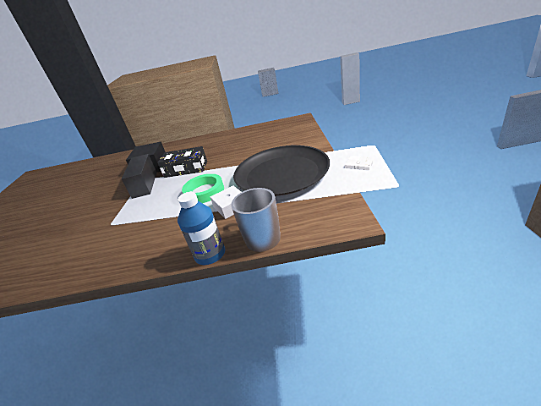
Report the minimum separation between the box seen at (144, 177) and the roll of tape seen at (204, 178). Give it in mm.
109mm

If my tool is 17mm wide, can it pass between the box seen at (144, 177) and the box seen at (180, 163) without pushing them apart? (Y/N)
Y

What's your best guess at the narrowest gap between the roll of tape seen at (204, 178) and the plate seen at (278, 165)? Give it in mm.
30mm

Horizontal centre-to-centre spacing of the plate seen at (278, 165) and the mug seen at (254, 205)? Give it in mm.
237mm

